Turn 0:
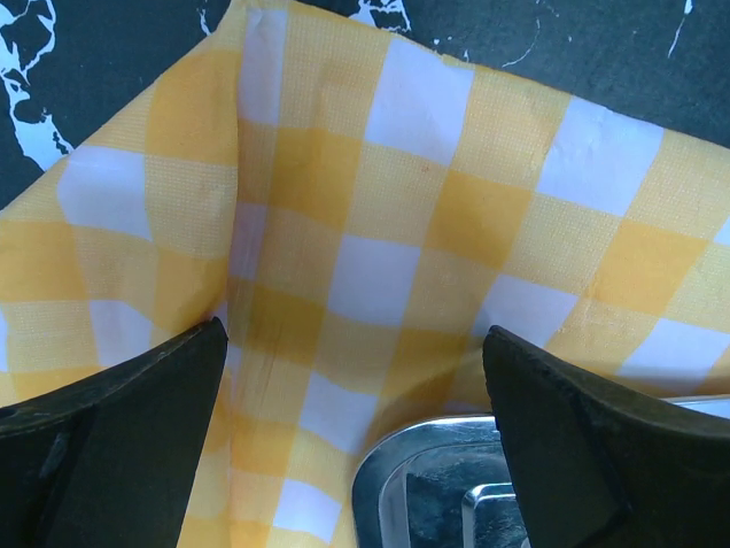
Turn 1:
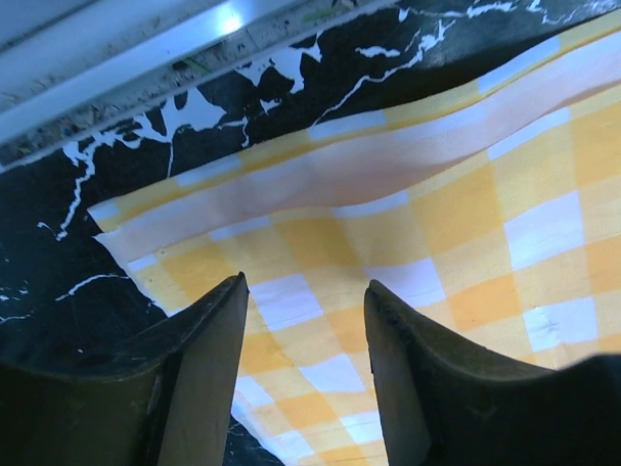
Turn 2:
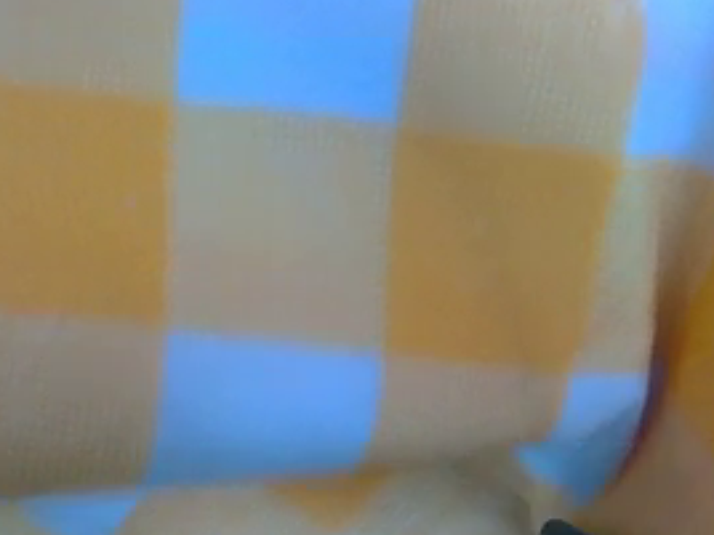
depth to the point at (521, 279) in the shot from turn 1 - 153 mm.
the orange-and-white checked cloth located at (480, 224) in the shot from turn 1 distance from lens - 142 mm.
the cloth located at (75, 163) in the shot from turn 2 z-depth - 121 mm.
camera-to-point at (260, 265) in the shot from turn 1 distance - 161 mm.
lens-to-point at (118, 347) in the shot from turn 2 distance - 124 mm.
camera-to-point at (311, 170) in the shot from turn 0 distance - 130 mm.
